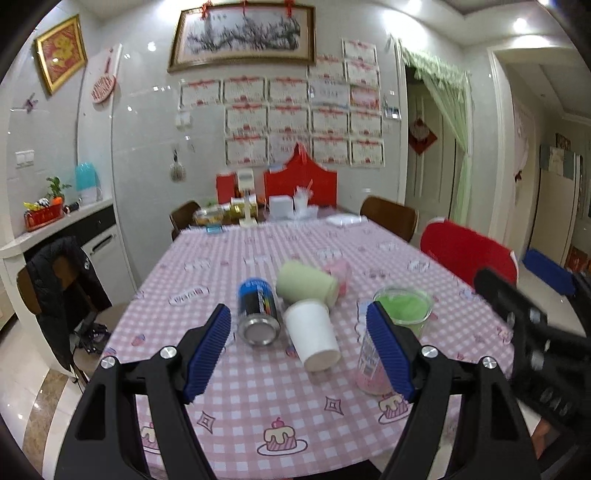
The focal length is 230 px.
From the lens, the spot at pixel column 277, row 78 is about 116.9 cm away.
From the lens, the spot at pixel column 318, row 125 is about 134.5 cm away.
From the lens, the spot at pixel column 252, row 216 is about 104.8 cm away.
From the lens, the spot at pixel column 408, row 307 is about 22.2 cm away.
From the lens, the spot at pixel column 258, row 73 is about 113.1 cm away.
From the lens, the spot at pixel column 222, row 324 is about 10.5 cm away.
